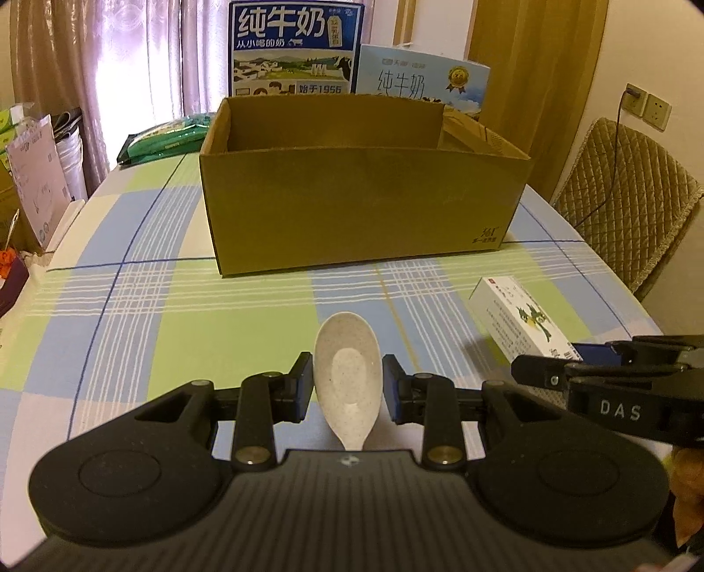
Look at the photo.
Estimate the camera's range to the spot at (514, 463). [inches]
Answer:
Approx. 2.1in.
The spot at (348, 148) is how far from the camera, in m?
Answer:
Approx. 0.249m.
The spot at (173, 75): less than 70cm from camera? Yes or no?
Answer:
No.
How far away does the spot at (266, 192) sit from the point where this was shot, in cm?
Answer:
Approx. 26.0cm.
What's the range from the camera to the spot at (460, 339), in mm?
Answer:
Approx. 284mm.
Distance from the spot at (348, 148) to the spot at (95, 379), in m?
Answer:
Approx. 0.288m.
